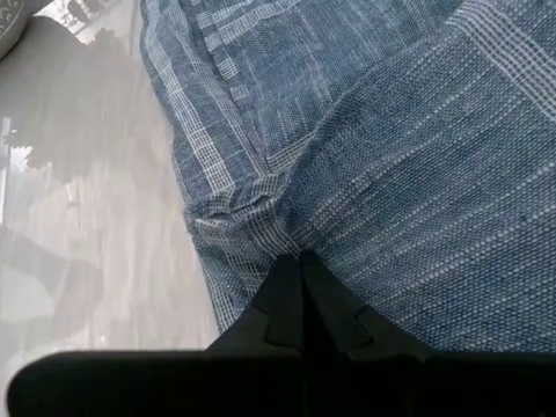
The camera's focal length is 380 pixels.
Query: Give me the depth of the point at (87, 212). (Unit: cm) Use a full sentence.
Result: Relative to the camera, the point at (87, 212) sits at a depth of 12 cm.
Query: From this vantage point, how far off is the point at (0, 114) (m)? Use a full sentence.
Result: The range from the camera to the point at (0, 114) is 0.17 m.
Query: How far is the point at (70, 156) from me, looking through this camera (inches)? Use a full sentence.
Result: The range from the camera to the point at (70, 156) is 6 in.
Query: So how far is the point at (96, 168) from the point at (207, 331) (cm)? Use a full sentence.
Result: The point at (96, 168) and the point at (207, 331) sit about 8 cm from each other.
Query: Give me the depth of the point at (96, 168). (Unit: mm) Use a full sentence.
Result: The distance from the camera to the point at (96, 168) is 132 mm.
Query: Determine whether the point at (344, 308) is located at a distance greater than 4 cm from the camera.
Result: yes
